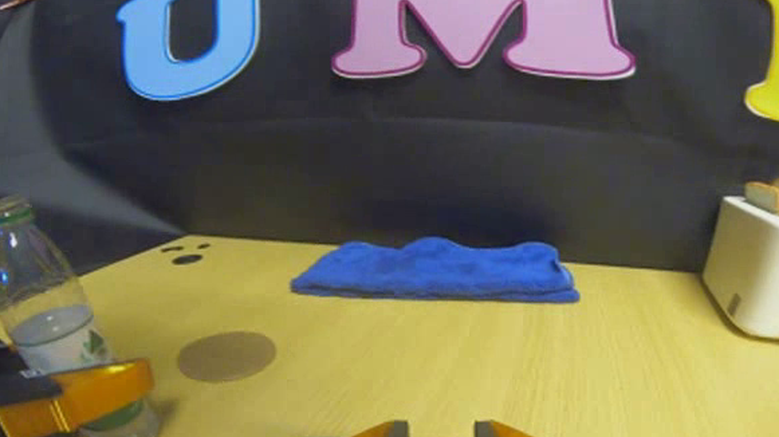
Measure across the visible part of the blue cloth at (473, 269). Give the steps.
Actual span ≈ 33.8 cm
Edge pixels: (314, 265), (568, 272)
Span in the image = √((568 − 314)² + (272 − 265)²) = 254 px
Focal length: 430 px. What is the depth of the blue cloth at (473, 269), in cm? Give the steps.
Depth = focal length × actual span / span in the image = 430 × 33.8 / 254 = 57.2 cm
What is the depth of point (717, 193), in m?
0.497
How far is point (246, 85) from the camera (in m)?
0.535
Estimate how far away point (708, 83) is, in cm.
42.3
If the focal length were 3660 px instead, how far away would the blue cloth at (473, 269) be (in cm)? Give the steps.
Depth = focal length × actual span / span in the image = 3660 × 33.8 / 254 = 487.0 cm
